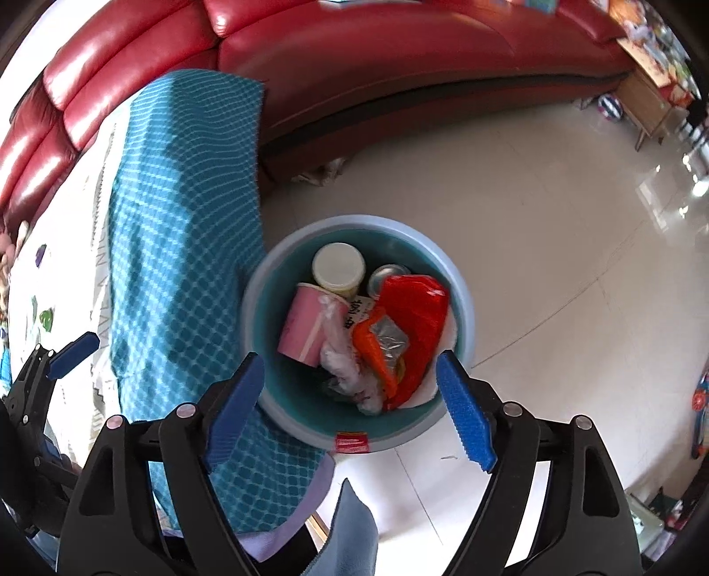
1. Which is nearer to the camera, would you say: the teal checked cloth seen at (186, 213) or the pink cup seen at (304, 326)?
It looks like the teal checked cloth is nearer.
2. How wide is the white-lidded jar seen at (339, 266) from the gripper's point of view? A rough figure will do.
58 millimetres or so.
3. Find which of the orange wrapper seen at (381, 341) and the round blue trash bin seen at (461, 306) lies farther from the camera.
It's the orange wrapper.
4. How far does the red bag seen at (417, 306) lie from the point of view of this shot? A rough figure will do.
It's about 280 millimetres away.
